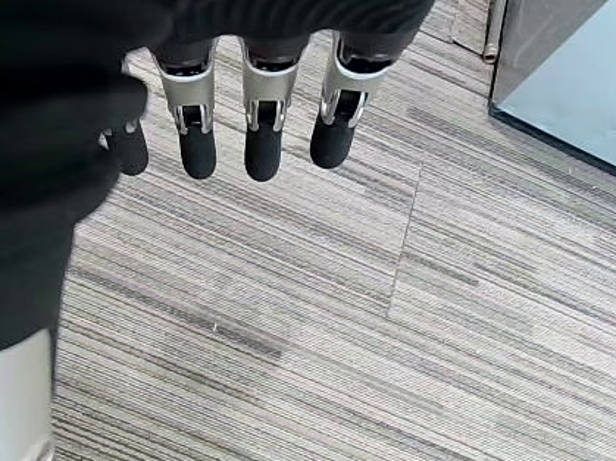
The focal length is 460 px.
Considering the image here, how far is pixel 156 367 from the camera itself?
541 millimetres

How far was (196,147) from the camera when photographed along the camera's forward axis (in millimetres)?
185

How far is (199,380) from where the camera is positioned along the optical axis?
0.551 m

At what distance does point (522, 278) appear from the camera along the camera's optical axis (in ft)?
2.591

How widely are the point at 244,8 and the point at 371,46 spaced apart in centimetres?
4.5

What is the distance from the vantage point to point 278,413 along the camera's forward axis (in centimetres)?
56.8

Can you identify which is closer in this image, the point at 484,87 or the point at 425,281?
the point at 425,281

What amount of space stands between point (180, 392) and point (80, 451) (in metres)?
0.131

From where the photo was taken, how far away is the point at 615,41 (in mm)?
771

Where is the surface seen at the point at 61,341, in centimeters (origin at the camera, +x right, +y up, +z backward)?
(-30.1, -13.5, -51.7)

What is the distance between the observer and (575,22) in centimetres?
78.1

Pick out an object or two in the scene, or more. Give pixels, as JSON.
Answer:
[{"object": "striped floor", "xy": [482, 391]}]

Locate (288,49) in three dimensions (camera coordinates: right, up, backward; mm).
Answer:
(-6, 51, -139)

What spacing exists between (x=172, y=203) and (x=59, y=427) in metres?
0.330

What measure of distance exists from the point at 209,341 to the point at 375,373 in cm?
22.9

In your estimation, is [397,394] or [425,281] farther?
[425,281]

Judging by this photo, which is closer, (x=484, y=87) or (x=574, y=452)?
(x=574, y=452)

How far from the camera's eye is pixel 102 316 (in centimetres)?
54.5
